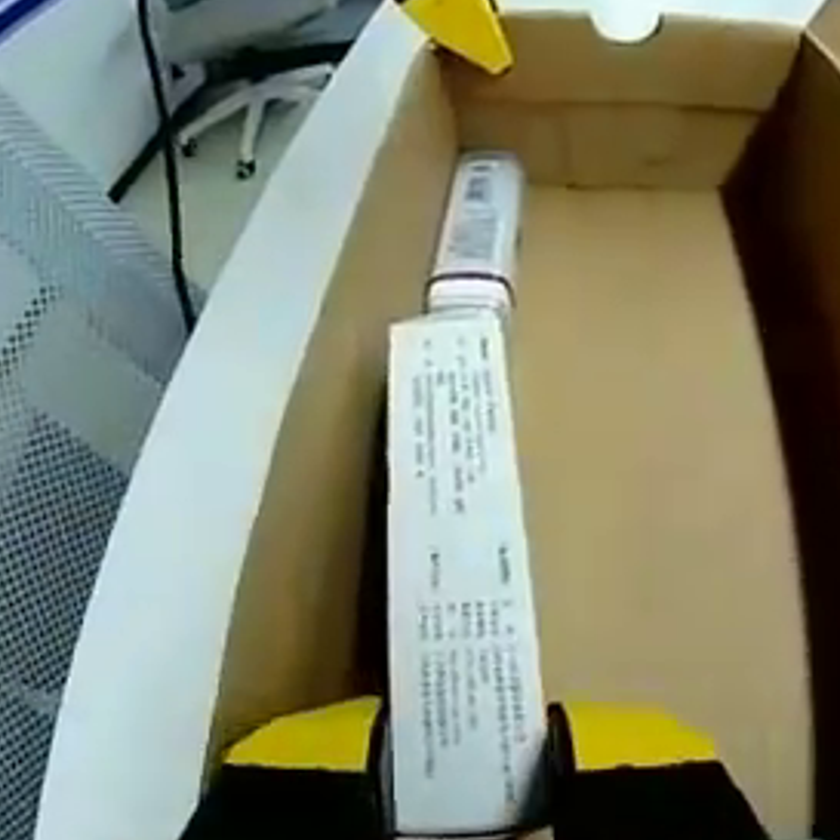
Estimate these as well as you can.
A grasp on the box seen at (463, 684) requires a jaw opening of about 2.7cm.
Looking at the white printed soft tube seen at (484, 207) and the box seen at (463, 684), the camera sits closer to the box.
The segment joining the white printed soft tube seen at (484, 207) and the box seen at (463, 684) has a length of 17.7cm.
